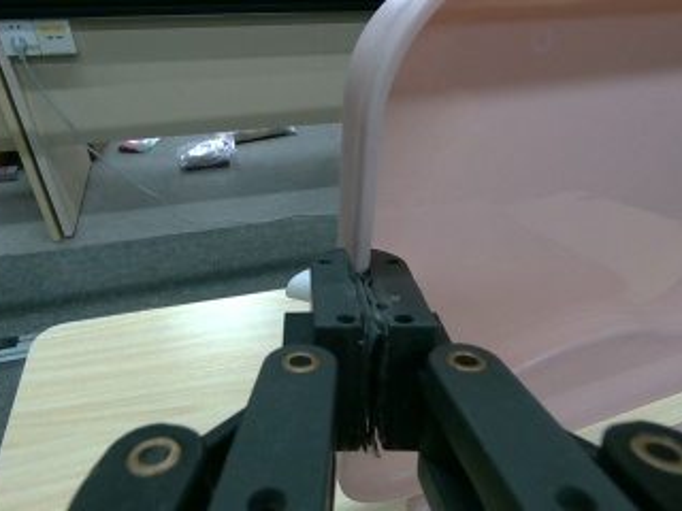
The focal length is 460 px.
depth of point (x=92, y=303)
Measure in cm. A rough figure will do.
128 centimeters
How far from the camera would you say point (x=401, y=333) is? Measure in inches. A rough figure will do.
3 inches
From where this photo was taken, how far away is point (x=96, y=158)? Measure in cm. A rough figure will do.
196 centimeters
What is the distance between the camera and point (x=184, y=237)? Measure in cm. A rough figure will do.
154 centimeters
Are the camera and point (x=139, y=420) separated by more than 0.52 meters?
No
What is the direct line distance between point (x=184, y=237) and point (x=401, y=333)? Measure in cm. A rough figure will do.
157 centimeters
